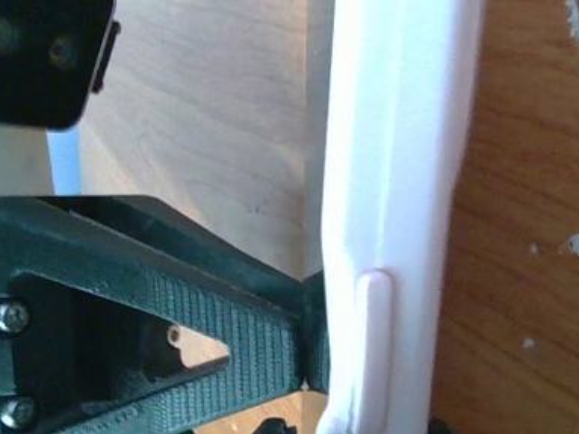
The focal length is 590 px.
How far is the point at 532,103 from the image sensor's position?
0.09m

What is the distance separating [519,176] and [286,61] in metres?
0.09

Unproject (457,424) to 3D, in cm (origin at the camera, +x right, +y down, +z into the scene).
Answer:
(3.4, 4.2, 11.6)

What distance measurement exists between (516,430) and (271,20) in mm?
128

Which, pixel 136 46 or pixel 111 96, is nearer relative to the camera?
pixel 136 46

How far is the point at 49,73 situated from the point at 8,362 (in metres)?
0.08

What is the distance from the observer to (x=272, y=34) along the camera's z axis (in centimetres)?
17.4

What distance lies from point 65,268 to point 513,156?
9.0 centimetres

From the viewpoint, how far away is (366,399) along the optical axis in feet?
0.20

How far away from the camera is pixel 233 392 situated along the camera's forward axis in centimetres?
12.0

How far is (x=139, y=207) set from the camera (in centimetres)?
16.4

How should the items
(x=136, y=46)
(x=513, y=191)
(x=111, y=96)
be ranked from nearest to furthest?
(x=513, y=191)
(x=136, y=46)
(x=111, y=96)

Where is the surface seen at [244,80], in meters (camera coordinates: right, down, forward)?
(-0.014, -0.044, 0.196)

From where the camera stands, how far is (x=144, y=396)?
125 millimetres

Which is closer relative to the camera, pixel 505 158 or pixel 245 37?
pixel 505 158

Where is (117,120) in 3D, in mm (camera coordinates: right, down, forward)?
(-105, -59, 378)

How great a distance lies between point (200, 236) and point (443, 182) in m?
0.11

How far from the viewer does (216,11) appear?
0.21 metres

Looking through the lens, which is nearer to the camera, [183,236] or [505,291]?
[505,291]

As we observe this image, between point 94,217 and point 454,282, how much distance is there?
100 millimetres

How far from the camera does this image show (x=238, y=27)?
0.20 metres

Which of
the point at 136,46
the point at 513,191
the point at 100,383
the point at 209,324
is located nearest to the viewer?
the point at 513,191

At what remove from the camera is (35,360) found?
133mm
